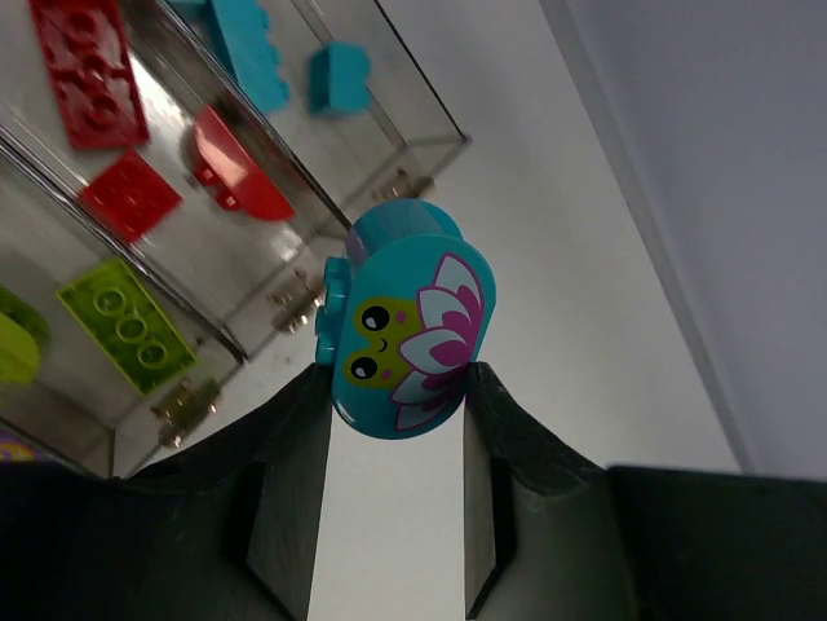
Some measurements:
Question: Moving rightward in the image from the square lime brick at (110, 303), is the gripper heading away from or toward the cyan lego at (237, 22)?
Answer: Toward

Question: If a grasp were aimed at the exact centre of this view, on which side of the gripper would the square lime brick at (110, 303) be, right or left?
Answer: Left

Question: Using clock directions with 12 straight ahead, is the cyan lego at (237, 22) nearer 9 o'clock or 3 o'clock for someone in front of the camera facing it?
Answer: 3 o'clock

